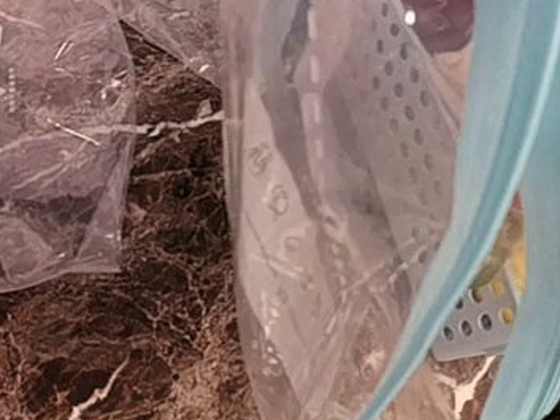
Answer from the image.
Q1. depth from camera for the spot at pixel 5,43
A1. 25.3 cm

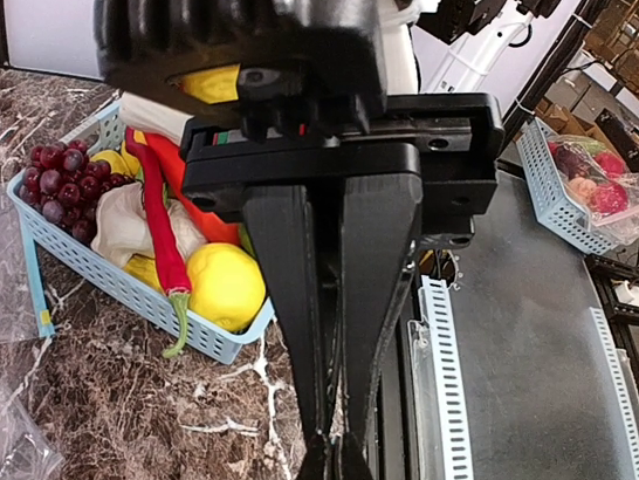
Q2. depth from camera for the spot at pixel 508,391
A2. 44.8 cm

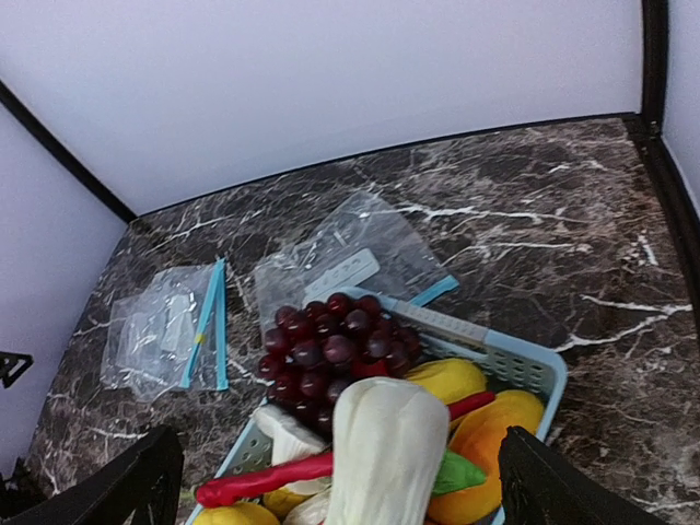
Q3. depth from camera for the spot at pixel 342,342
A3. 25.0 cm

